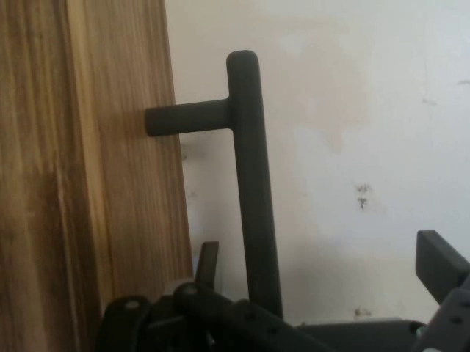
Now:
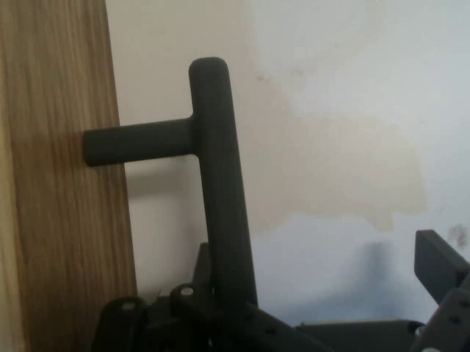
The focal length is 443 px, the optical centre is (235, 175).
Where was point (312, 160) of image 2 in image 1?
out of view
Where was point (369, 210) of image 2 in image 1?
out of view
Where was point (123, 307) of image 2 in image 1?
on the gripper
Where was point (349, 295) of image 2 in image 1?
out of view
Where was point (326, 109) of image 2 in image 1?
out of view
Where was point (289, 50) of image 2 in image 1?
out of view
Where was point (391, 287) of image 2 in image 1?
out of view
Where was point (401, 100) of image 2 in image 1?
out of view
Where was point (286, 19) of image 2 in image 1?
out of view
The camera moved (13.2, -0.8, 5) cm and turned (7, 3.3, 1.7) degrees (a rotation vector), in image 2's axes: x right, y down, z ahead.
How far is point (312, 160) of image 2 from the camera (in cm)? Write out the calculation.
In image 1: out of view, so can't triangulate
Estimated depth ~ 22.9 cm
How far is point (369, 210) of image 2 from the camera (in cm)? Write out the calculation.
In image 1: out of view, so can't triangulate
Estimated depth ~ 22.6 cm
